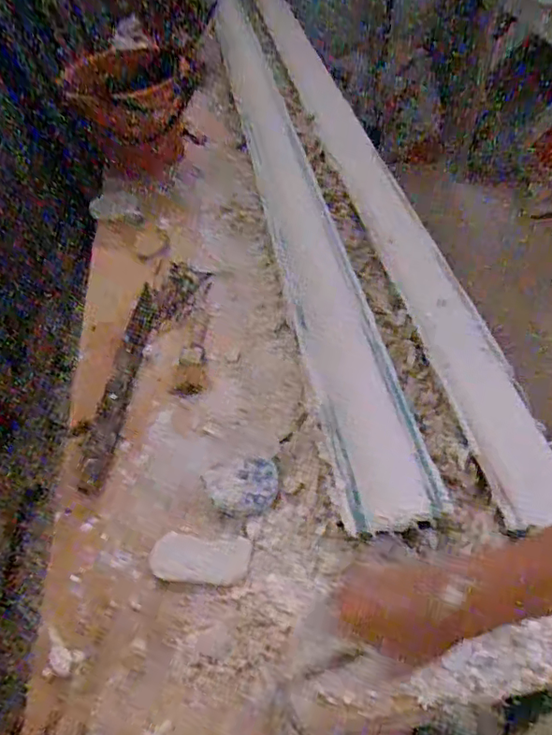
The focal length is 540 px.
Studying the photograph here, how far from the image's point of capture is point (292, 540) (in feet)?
2.059

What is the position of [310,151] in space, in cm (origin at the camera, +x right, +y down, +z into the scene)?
(8.4, -52.9, 133.2)

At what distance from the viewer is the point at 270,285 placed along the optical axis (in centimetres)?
93.4

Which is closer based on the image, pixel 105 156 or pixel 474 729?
pixel 474 729

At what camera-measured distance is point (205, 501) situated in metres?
0.665

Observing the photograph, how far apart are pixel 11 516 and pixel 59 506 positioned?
0.058 m

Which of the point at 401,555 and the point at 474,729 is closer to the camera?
the point at 474,729

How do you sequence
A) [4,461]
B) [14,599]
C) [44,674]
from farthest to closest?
[4,461]
[14,599]
[44,674]

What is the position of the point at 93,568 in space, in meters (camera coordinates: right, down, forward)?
(-0.214, 0.235, 0.636)

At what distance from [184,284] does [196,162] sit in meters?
0.327

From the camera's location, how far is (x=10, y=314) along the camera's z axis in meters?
0.871

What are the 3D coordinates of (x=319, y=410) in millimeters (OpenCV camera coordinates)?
(54, 53, 680)

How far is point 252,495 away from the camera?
0.659 metres

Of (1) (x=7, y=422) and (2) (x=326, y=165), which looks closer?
(1) (x=7, y=422)

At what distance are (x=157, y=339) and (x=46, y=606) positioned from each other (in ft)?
1.380

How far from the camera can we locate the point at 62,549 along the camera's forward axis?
0.660 m

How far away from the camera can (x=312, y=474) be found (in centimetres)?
67.5

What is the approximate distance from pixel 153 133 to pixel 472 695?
3.639 feet

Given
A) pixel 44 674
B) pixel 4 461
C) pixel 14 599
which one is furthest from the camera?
pixel 4 461

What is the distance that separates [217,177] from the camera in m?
1.146

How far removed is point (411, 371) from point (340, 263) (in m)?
0.240

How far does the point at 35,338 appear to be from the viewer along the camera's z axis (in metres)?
0.871

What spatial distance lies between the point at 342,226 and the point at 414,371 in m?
0.392
